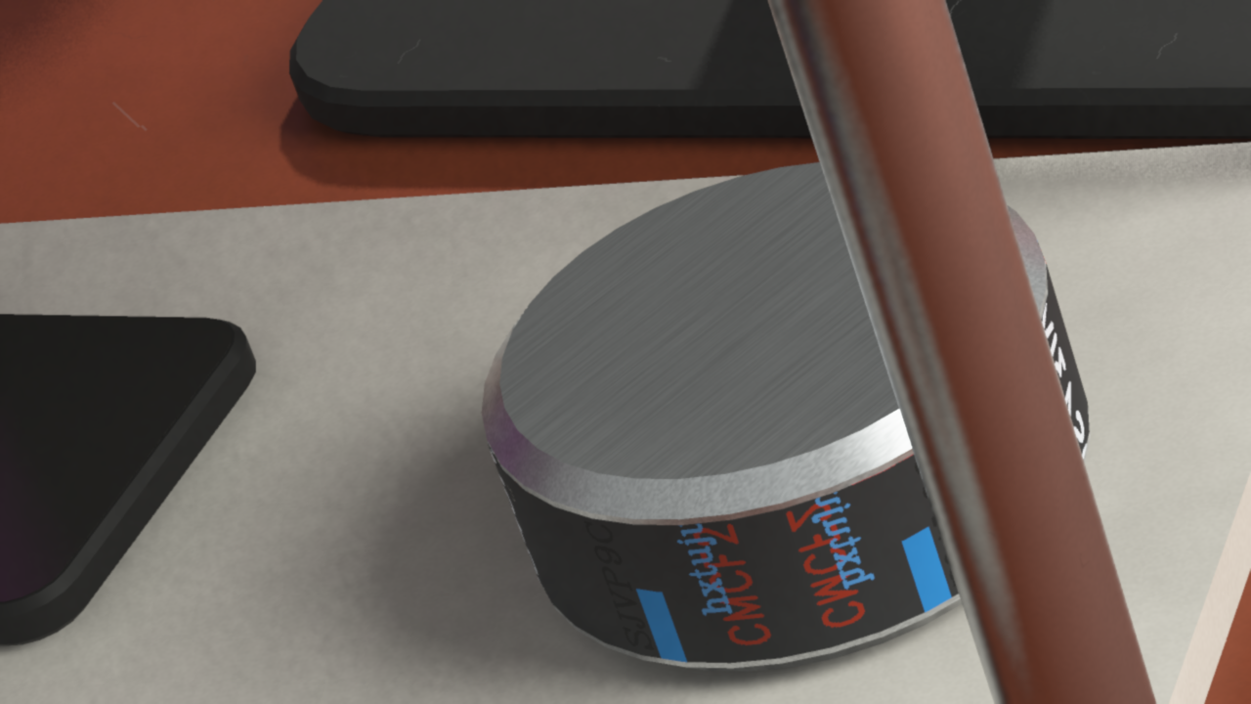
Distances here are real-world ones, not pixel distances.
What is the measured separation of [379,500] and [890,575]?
10.8 centimetres

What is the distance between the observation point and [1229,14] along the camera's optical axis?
0.863 meters

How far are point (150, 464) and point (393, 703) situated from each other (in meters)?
0.078

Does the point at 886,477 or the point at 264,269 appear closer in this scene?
the point at 886,477

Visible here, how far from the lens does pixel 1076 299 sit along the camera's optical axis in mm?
809

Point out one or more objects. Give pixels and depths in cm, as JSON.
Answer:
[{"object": "can", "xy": [725, 436], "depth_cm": 74.2}]

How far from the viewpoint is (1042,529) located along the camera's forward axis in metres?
0.661

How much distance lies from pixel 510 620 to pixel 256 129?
188 mm

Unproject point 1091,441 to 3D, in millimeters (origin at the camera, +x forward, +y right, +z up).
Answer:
(777, 68, -13)

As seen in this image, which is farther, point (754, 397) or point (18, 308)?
point (18, 308)

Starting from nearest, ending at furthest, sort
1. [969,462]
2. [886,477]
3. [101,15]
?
1. [969,462]
2. [886,477]
3. [101,15]

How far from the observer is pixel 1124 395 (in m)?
0.784

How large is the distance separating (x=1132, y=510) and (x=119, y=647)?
0.520 ft

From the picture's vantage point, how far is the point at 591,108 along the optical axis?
0.903 m

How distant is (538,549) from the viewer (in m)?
0.765

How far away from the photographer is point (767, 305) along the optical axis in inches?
30.18

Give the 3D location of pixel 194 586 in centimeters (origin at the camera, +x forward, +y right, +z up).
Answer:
(81.5, -6.6, -3.6)

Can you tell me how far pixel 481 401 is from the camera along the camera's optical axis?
0.834m
